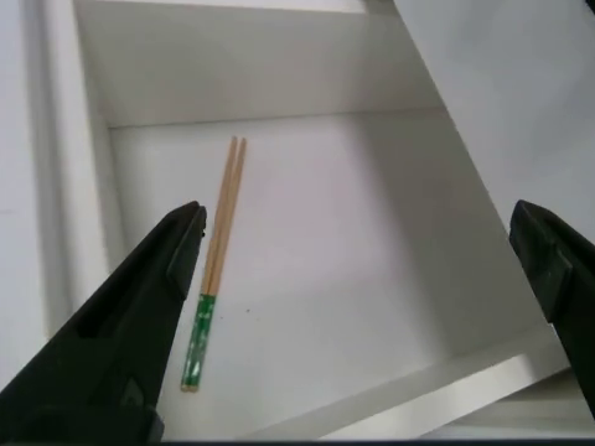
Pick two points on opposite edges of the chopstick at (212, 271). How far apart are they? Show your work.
True span ~ 23.8 cm
Endpoints: (188, 390), (239, 140)
Span in pixels = sqrt((239 - 188)**2 + (390 - 140)**2) = 255 px
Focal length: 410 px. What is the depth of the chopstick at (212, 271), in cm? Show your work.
Distance = focal length * true span / span in pixels = 410 * 23.8 / 255 = 38.3 cm
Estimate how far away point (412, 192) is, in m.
0.442
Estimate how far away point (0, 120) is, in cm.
20.3
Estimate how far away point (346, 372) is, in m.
0.354
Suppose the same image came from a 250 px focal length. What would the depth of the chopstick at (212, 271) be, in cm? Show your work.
Distance = focal length * true span / span in pixels = 250 * 23.8 / 255 = 23.3 cm
